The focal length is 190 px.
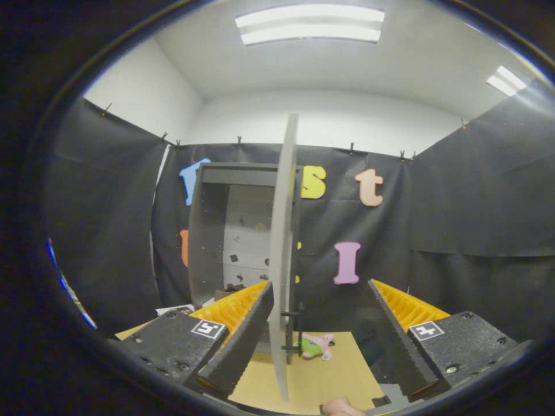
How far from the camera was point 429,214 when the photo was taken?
2.536 ft

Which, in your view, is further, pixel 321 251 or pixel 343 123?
pixel 343 123

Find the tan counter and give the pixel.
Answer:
(342, 370)

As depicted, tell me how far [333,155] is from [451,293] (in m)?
1.17

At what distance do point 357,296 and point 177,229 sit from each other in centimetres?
128.6

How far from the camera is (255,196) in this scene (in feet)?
2.95

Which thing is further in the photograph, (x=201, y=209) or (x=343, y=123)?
(x=343, y=123)

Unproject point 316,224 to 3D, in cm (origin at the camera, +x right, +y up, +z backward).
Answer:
(22.3, -10.9, -105.7)

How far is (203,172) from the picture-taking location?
0.69m

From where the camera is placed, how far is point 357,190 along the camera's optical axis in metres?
1.04

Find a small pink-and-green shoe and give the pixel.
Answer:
[313,345]

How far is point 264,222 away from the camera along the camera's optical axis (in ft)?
2.86

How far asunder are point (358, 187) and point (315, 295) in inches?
31.47

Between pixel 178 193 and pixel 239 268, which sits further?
pixel 178 193

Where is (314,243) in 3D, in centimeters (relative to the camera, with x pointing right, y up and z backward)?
(20.6, -23.5, -103.7)

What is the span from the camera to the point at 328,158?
1.11 m

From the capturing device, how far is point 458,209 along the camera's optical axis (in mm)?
562

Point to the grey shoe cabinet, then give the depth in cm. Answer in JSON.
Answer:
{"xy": [215, 230], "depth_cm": 80.9}

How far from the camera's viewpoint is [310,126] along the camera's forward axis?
5.099 ft

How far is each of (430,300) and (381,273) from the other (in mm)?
382
